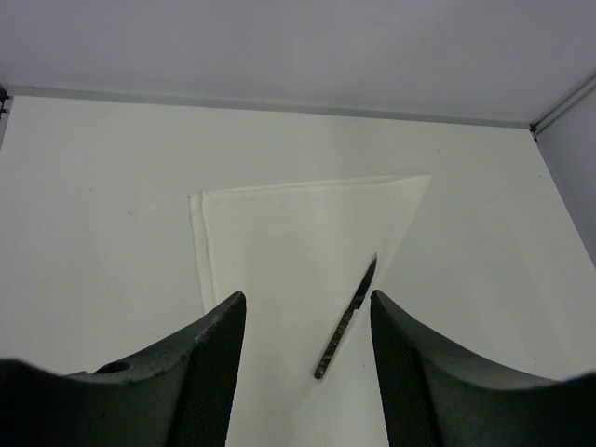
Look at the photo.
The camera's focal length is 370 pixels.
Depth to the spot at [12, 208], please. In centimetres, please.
Maybe 52.1 centimetres.
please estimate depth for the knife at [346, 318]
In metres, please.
The knife at [346, 318] sits about 0.574 metres away.
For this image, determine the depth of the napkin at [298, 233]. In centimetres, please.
61.4 centimetres or so.
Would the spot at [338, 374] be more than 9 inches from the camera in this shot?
Yes
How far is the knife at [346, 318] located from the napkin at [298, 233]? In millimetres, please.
Roughly 159 millimetres.
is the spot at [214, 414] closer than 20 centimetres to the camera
Yes
